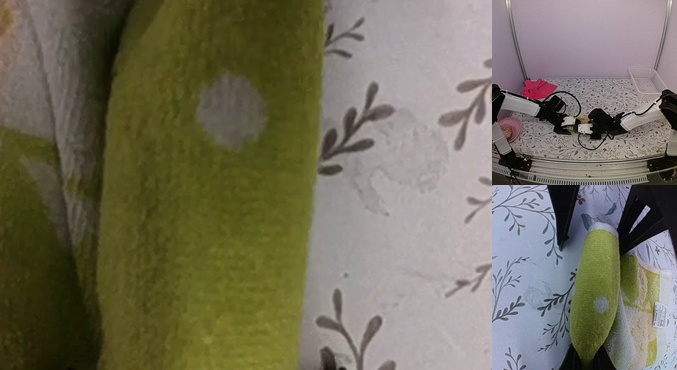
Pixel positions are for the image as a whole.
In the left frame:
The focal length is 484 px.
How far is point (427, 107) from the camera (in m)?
0.098
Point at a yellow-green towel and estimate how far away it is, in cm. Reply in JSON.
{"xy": [210, 188], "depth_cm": 6.0}
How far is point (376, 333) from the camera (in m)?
0.095
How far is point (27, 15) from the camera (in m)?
0.094
